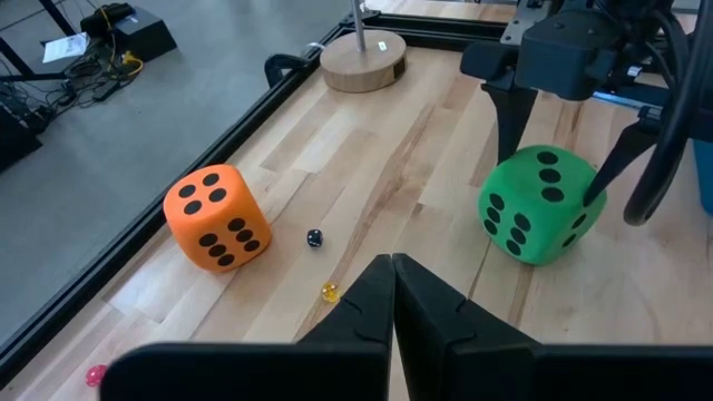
If the image were mirrored left to right before planning, on which side, left or right, would the bright green die @ (536, 216) appear?
Answer: left
For someone standing across from the camera and looking straight back at it, is the orange die @ (218, 226) to the right or left of the bright green die @ (536, 216)?
Answer: right
